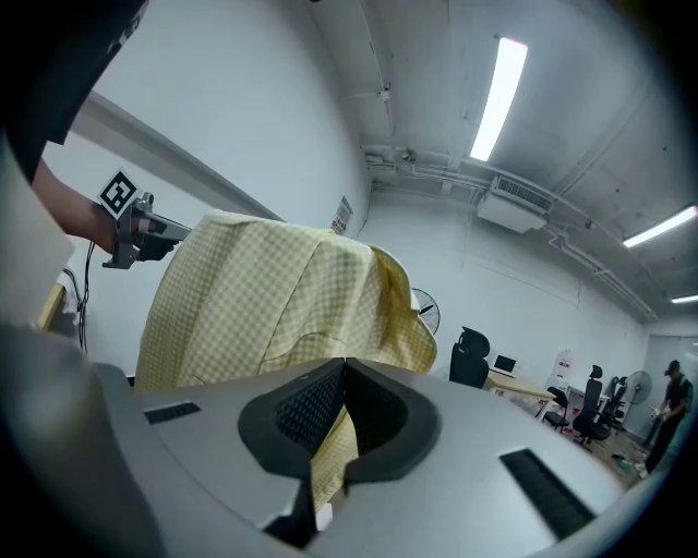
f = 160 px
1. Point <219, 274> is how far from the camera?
It's 11.7 centimeters away.
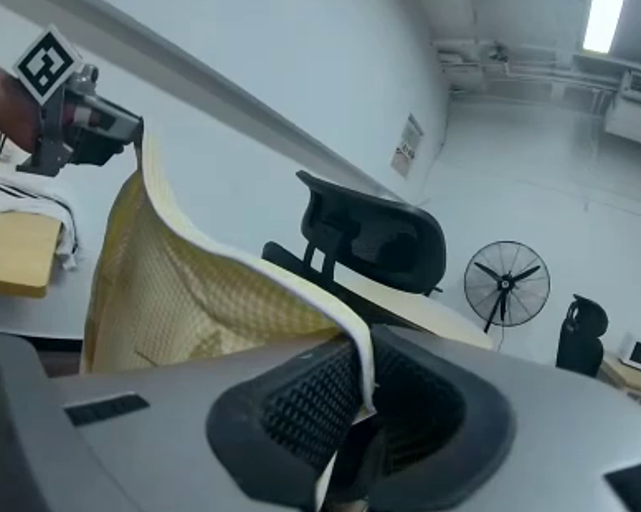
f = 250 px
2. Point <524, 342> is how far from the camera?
It's 199.9 centimeters away.
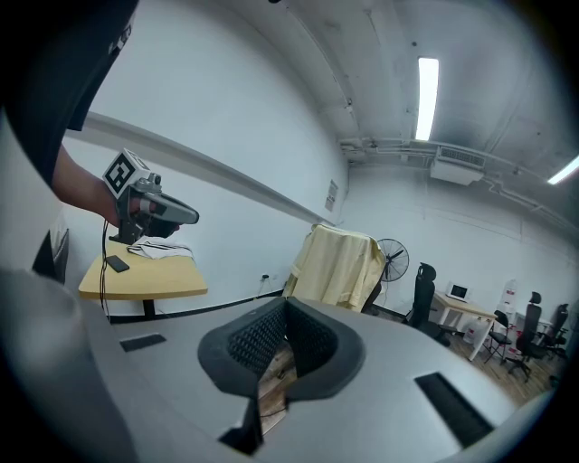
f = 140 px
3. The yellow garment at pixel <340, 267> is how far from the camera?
It's 57.3 centimeters away.
